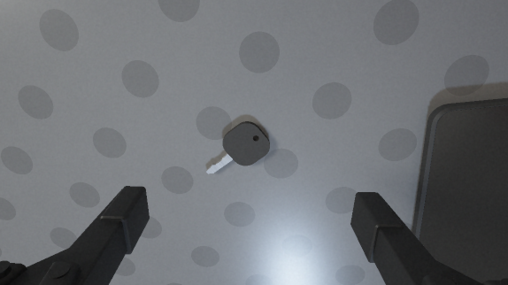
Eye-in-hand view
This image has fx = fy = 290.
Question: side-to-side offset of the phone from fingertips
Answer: right by 141 mm

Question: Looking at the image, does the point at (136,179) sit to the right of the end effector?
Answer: no

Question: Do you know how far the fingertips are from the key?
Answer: 81 mm

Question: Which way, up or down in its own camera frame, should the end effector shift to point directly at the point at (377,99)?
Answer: up

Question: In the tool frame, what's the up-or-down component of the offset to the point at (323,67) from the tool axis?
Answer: up by 40 mm

